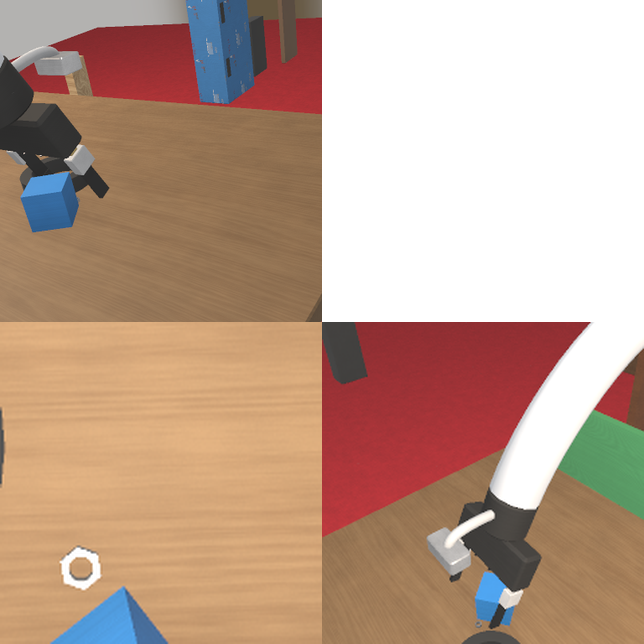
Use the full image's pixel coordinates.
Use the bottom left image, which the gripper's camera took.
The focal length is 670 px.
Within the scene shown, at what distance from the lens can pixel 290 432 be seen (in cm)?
18.6

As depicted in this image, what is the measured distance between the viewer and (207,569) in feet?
0.608

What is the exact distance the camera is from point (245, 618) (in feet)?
0.613

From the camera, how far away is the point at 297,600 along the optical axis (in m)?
0.188
